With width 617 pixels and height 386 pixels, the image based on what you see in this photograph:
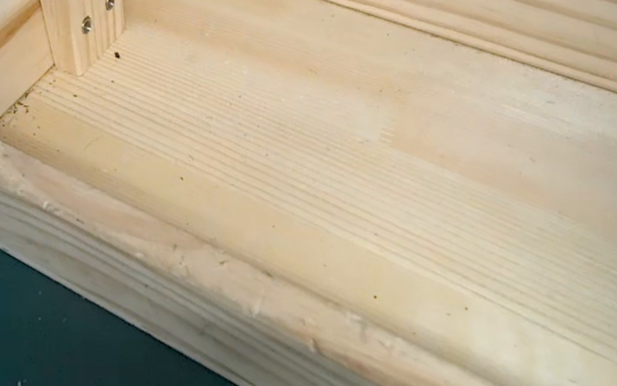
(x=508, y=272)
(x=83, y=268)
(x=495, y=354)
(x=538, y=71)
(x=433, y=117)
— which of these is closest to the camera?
(x=83, y=268)

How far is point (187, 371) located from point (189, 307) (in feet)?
0.123

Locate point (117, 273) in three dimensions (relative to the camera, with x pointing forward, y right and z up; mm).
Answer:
(168, -65, -26)

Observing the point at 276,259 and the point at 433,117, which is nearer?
the point at 276,259

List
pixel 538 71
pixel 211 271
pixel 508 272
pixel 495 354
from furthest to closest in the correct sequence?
1. pixel 538 71
2. pixel 508 272
3. pixel 495 354
4. pixel 211 271

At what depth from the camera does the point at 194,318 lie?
0.167 m

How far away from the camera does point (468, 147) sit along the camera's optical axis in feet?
0.899

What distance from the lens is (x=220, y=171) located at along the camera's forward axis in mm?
238

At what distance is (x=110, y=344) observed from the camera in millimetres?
187

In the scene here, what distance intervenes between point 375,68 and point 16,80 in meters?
0.186

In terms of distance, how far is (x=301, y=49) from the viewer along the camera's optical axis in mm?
296

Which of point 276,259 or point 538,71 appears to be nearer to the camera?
point 276,259

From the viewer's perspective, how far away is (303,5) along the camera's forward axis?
0.317 meters

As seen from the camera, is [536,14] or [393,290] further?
[536,14]

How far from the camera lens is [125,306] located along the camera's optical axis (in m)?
0.185

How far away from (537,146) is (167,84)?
181mm

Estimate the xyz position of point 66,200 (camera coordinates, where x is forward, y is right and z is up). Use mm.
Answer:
(158, -79, -2)

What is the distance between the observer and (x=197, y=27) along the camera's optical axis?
0.962 feet

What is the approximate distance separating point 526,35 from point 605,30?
1.27 inches

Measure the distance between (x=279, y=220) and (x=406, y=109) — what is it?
0.095m

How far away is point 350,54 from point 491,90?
7.3cm

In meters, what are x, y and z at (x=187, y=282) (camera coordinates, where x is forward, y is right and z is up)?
(0.153, -0.037, -0.025)

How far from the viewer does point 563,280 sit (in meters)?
0.238
